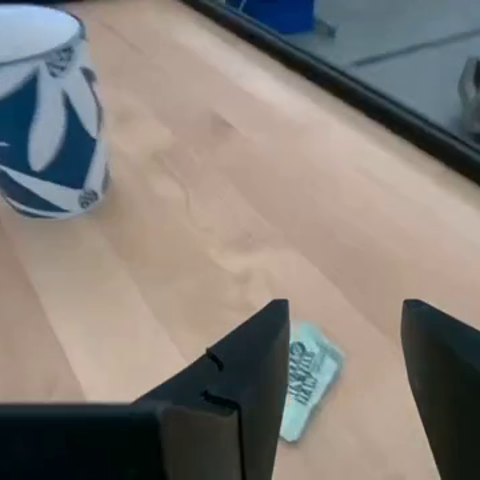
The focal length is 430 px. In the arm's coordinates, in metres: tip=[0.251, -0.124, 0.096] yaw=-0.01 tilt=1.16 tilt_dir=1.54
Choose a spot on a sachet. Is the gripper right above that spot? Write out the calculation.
Sachet: at (307, 374)
Spot straight below the gripper: (317, 462)
Offset right in the picture ≈ -0.004 m
Offset up in the picture ≈ 0.040 m
Picture right, in the arm's axes = (cos(yaw), sin(yaw)) = (cos(-0.01), sin(-0.01)) = (1.000, -0.010)
Picture up, in the arm's axes = (-sin(yaw), cos(yaw)) = (0.010, 1.000)
Move = offset right × picture right + offset up × picture up = -0.004 × (1.000, -0.010) + 0.040 × (0.010, 1.000) = (-0.004, 0.040) m
Target = tip + move = (0.251, -0.124) + (-0.004, 0.040) = (0.247, -0.084) m
Distance to move = √((-0.004)² + 0.040²) = 0.040 m
Lined up (within 0.02 m)? 0.040 ≥ 0.02, so no
